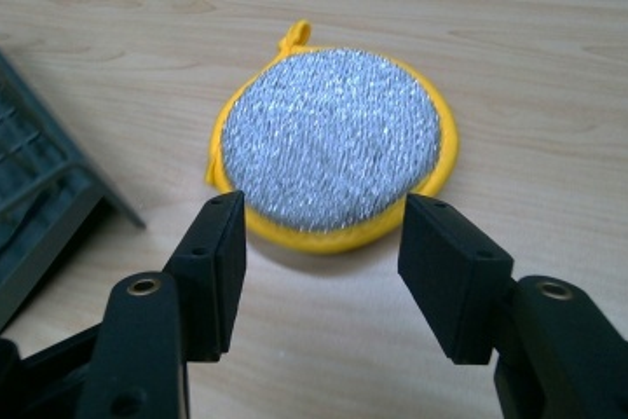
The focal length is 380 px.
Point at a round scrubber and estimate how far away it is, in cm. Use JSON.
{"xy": [335, 137], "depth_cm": 16.6}
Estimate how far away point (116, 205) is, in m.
0.170
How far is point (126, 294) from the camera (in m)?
0.069
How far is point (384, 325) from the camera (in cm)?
15.8
